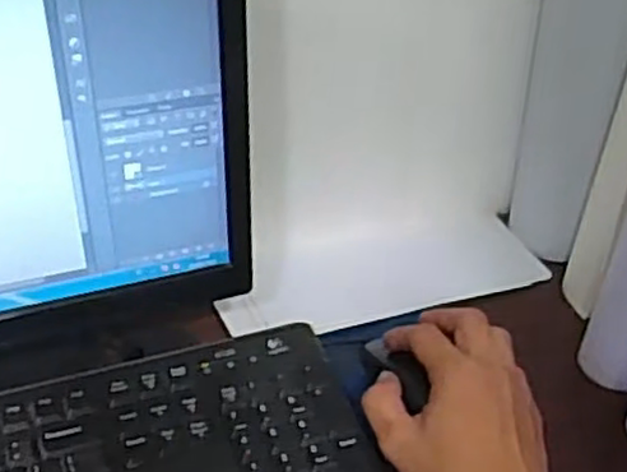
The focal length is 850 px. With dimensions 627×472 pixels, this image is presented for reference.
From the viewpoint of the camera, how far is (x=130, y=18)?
0.43 meters

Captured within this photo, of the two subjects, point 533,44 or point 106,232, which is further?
point 533,44

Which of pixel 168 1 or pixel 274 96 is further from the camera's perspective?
pixel 274 96

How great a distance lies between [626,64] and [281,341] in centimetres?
30.0

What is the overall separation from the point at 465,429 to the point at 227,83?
9.23 inches

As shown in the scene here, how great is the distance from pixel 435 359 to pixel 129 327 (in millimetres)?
227

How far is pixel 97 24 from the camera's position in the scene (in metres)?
0.42

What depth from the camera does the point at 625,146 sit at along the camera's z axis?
23.31 inches

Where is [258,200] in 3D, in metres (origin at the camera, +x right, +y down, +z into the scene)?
(-0.043, -0.026, 0.660)

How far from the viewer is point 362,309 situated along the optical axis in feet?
2.26

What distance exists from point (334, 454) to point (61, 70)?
0.866 ft

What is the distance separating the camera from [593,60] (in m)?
0.61

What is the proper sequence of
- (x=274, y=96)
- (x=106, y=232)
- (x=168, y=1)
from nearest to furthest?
(x=168, y=1), (x=106, y=232), (x=274, y=96)

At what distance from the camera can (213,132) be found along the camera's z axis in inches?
18.78

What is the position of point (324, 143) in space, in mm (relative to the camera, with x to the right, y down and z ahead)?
(8, -70, 664)

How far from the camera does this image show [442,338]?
0.53 metres

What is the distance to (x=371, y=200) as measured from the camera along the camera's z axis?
2.240 ft

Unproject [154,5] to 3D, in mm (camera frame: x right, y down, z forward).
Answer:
(-79, -113, 431)

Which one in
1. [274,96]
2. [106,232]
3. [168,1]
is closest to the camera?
[168,1]

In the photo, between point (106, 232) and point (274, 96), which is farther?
point (274, 96)

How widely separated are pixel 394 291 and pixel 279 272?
96mm

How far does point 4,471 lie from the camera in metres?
0.48

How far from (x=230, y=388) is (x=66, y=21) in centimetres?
24.1
